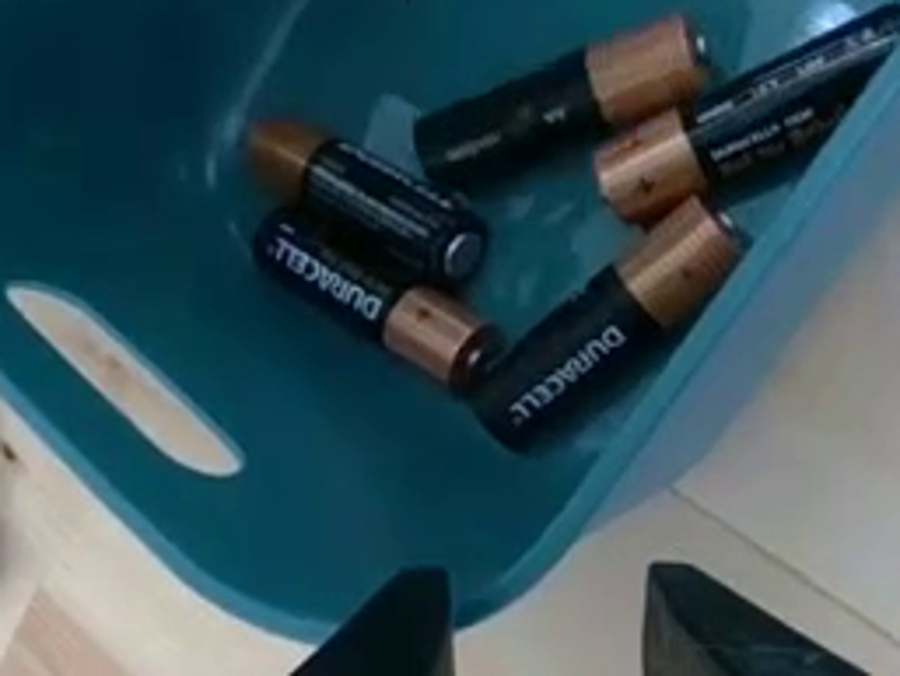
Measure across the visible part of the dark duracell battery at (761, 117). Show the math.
True size: about 1.4 cm
Edges: (742, 78), (784, 163)
Size in pixels = sqrt((784 - 742)^2 + (163 - 78)^2) = 95 px
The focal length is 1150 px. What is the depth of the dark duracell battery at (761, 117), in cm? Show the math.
Depth = focal length * true size / size in pixels = 1150 * 1.4 / 95 = 16.9 cm
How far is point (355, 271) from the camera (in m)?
0.202
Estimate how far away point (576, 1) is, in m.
0.193
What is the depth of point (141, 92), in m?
0.212
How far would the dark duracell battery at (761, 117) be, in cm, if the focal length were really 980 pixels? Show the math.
Depth = focal length * true size / size in pixels = 980 * 1.4 / 95 = 14.4 cm
